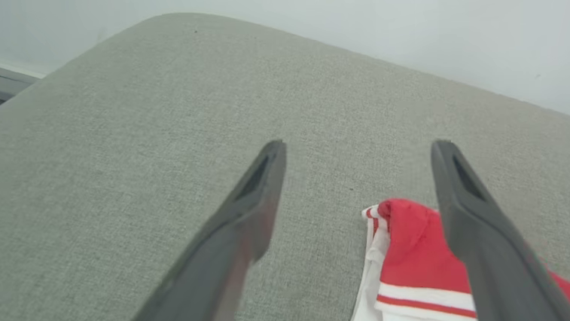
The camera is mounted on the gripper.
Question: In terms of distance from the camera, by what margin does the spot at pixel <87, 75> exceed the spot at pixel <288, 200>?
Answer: About 0.099 m

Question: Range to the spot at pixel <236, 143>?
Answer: About 0.303 m

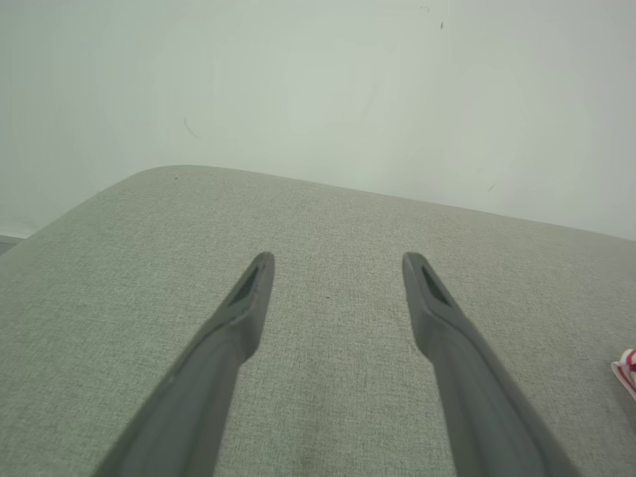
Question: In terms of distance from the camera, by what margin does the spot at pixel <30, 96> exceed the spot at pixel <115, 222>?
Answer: About 0.225 m

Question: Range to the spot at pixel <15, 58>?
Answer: About 0.522 m

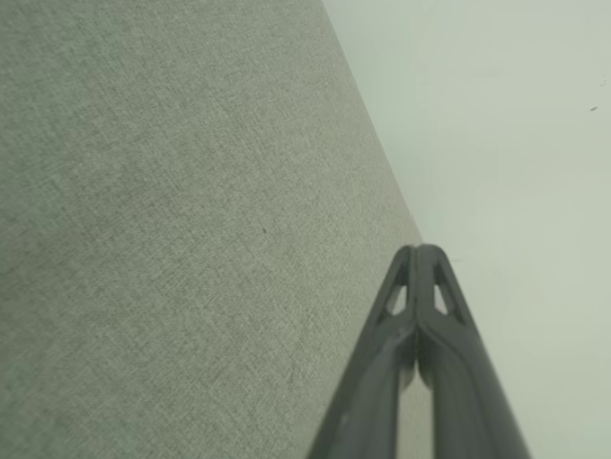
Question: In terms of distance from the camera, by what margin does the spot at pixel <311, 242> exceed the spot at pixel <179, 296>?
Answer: About 0.069 m

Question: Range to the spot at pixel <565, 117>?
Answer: About 0.483 m

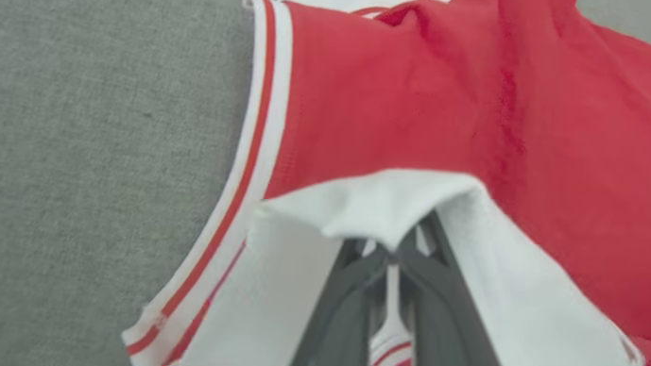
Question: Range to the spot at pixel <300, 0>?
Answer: About 0.216 m

